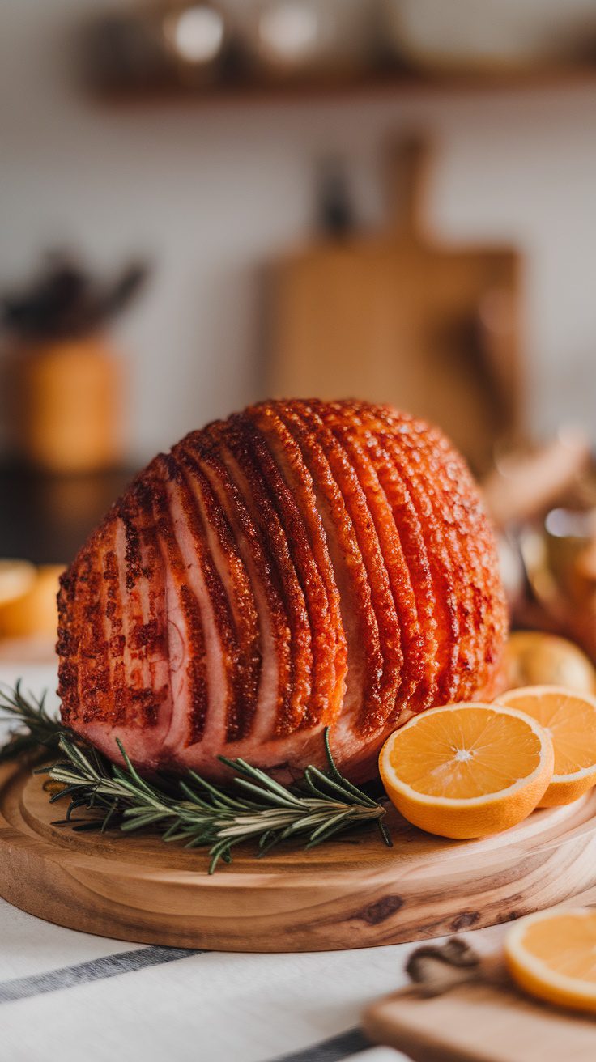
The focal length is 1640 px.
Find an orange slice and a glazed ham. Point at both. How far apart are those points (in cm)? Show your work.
Orange slice: at (467, 769), depth ≈ 70.2 cm
Glazed ham: at (281, 595), depth ≈ 71.7 cm
Offset in the image plane ≈ 10.9 cm
Depth offset = 71.7 - 70.2 = 1.5 cm
Distance = √(offset in the image plane² + depth offset²) = √(10.9² + 1.5²) = 11.0 cm
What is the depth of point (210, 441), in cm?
74.5
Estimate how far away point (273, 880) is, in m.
0.682
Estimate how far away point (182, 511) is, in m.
0.727
